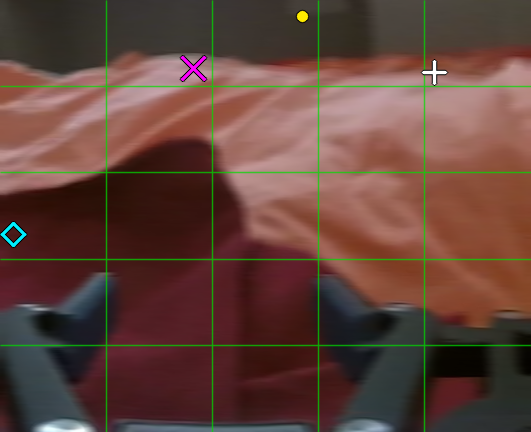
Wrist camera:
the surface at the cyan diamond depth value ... 25 centimetres
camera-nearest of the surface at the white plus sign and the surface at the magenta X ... the surface at the magenta X
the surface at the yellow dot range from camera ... 209 centimetres
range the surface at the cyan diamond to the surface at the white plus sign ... 95 centimetres
